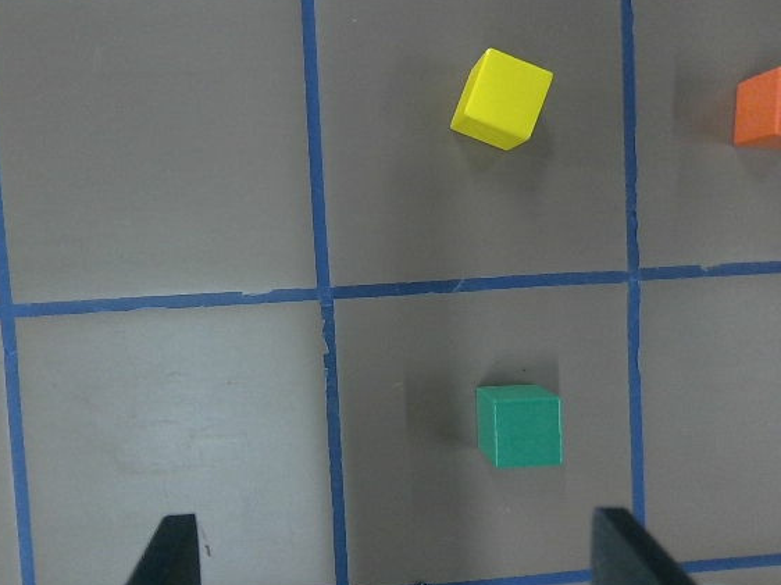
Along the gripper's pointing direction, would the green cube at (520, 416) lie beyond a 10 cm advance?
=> yes
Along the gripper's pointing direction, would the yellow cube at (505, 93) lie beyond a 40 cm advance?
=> no
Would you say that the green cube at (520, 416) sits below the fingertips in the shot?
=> no
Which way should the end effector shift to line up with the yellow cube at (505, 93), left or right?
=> right
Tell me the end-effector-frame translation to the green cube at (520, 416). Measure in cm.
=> right by 11.3, then down by 6.2, then forward by 29.0
